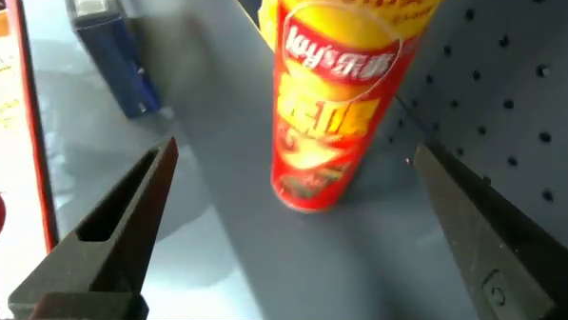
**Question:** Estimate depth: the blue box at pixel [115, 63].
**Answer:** The camera is 24.8 cm from the blue box at pixel [115, 63].

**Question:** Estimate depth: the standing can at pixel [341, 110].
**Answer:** The camera is 15.3 cm from the standing can at pixel [341, 110].

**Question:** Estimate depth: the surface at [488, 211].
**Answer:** The camera is 8.4 cm from the surface at [488, 211].

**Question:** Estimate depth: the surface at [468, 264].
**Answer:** The camera is 9.0 cm from the surface at [468, 264].

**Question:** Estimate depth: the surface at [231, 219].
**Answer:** The camera is 27.0 cm from the surface at [231, 219].

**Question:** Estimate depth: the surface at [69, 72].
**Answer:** The camera is 34.7 cm from the surface at [69, 72].

